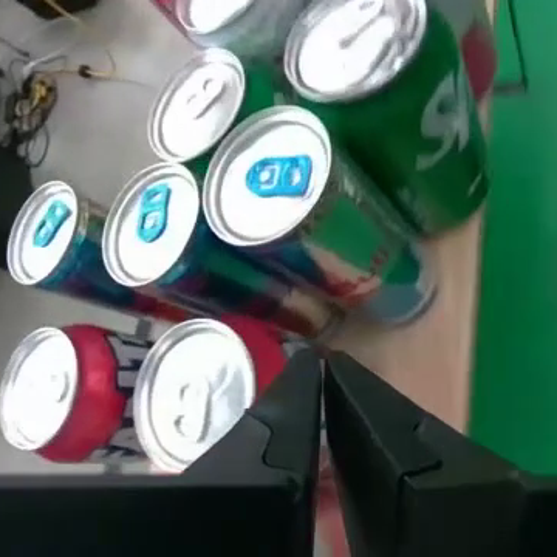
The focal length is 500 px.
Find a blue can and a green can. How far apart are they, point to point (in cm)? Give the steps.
Blue can: pixel (56, 234), depth ≈ 22.4 cm
Green can: pixel (214, 92), depth ≈ 20.9 cm
Offset across the image ≈ 9.3 cm
Depth offset = 22.4 - 20.9 = 1.5 cm
Straight-line distance = √(offset across the image² + depth offset²) = √(9.3² + 1.5²) = 9.4 cm
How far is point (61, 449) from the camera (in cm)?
20.8
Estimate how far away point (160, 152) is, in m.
0.215
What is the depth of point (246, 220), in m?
0.166
